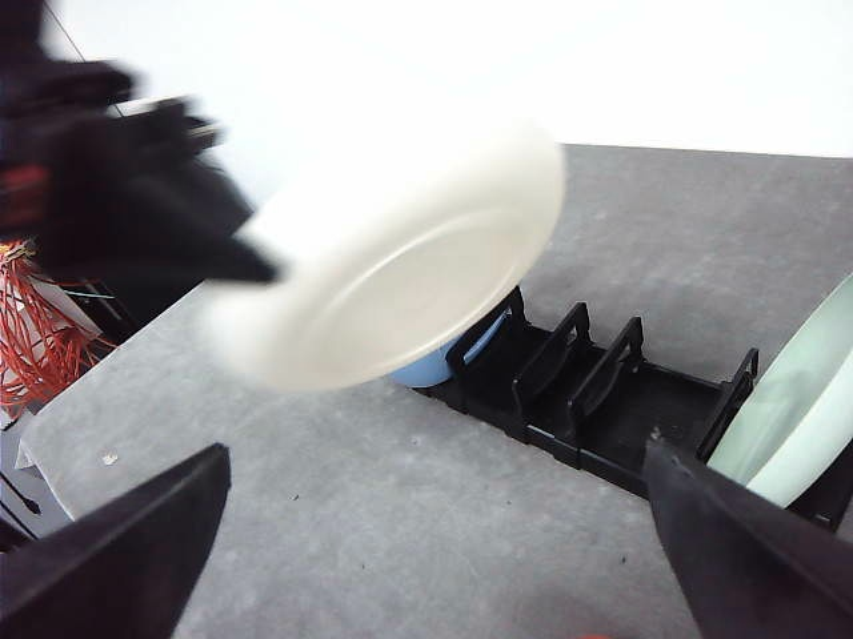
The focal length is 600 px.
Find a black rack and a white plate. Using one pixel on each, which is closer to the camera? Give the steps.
Black rack: pixel (581, 400), depth ≈ 46.5 cm
White plate: pixel (401, 240), depth ≈ 26.3 cm
Depths: 26.3 < 46.5
Closer: white plate
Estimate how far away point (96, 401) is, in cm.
79.8
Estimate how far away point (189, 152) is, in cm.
26.4
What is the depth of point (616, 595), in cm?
41.3
